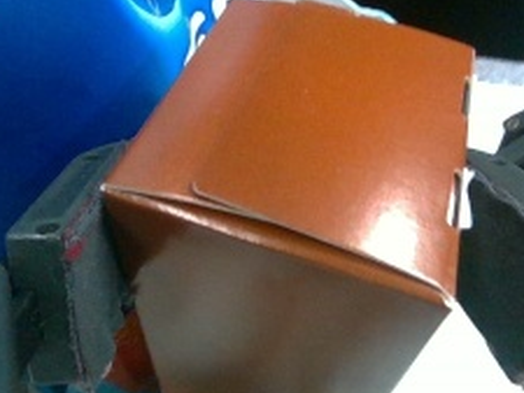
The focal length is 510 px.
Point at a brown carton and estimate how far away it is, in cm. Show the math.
Location: (278, 187)
Edge pixels: (108, 210), (456, 236)
Size in pixels = sqrt((456 - 108)^2 + (236 - 210)^2) = 349 px
Real size: about 4.9 cm
Depth = focal length * real size / size in pixels = 510 * 4.9 / 349 = 7.2 cm
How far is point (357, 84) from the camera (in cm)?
8.8
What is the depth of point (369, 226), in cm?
6.8
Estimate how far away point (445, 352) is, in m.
0.248
